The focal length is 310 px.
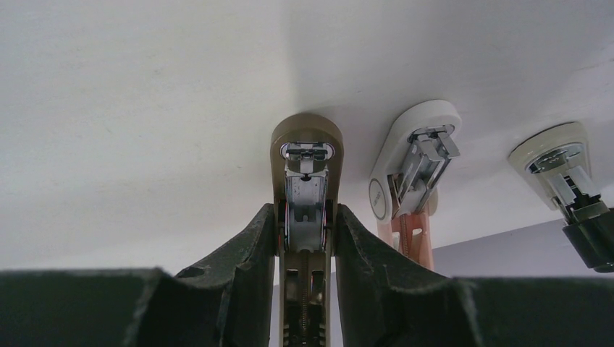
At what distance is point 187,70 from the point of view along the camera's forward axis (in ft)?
0.282

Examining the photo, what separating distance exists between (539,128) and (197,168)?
16.4 centimetres

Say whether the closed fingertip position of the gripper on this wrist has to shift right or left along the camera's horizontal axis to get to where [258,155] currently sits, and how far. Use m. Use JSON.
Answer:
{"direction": "left", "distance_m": 0.019}

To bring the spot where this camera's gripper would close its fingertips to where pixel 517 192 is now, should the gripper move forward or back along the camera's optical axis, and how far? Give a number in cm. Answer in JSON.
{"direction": "forward", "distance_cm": 8.2}

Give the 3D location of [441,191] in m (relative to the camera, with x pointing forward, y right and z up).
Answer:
(0.199, 0.084, -0.012)

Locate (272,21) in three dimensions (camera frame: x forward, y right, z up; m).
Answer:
(0.079, -0.010, 0.039)

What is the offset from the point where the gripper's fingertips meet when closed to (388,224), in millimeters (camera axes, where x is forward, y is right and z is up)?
(7, 41, -8)

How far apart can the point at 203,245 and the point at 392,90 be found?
148mm

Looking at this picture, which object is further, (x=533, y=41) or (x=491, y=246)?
(x=491, y=246)

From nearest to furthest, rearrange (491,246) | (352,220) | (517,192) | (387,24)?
1. (387,24)
2. (352,220)
3. (517,192)
4. (491,246)

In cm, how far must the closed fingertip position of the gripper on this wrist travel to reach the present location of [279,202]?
2.7

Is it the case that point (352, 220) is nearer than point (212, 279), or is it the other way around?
point (212, 279)

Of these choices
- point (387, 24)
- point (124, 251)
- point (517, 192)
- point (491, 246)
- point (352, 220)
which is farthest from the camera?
point (491, 246)

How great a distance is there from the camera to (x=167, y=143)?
0.110 meters

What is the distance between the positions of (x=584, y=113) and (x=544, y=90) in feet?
0.143

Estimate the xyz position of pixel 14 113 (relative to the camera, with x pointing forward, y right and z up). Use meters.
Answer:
(0.087, -0.083, 0.017)

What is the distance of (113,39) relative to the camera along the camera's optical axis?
7.5cm

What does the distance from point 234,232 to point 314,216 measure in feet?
0.265

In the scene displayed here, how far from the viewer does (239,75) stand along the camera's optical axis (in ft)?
0.299

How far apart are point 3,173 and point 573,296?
0.499 ft

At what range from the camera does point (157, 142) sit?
108mm

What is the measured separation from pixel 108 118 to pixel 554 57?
0.507 feet

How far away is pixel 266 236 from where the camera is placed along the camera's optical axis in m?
0.099

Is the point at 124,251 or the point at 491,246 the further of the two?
the point at 491,246

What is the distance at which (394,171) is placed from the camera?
142 millimetres

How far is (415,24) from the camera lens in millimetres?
89

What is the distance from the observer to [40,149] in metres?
0.100
